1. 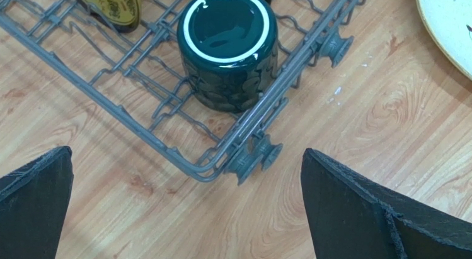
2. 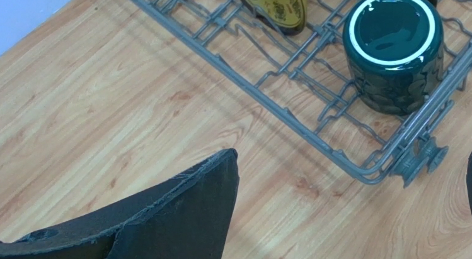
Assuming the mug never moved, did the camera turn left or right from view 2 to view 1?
Right

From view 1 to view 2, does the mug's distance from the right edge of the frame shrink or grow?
Shrink

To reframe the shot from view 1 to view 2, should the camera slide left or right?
Left

